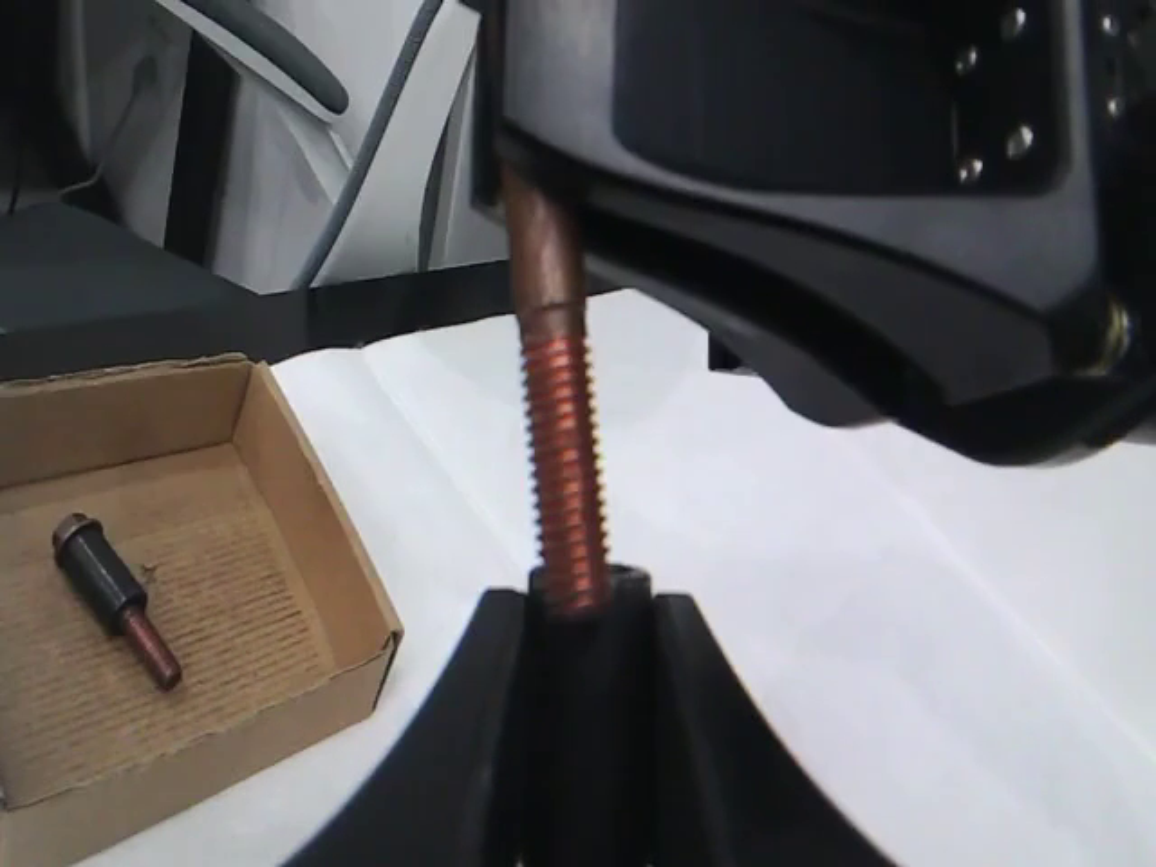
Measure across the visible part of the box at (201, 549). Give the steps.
Real span ≈ 18.9 cm
Edges: (201, 360), (201, 801)
Span in the image = 801 − 360 = 441 px
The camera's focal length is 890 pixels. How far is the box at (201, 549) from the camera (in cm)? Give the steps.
Depth = focal length × real span / span in the image = 890 × 18.9 / 441 = 38.1 cm
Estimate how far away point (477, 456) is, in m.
0.51
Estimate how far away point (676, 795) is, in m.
0.09
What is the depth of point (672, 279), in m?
0.12
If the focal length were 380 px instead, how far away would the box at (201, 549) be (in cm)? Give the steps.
Depth = focal length × real span / span in the image = 380 × 18.9 / 441 = 16.3 cm
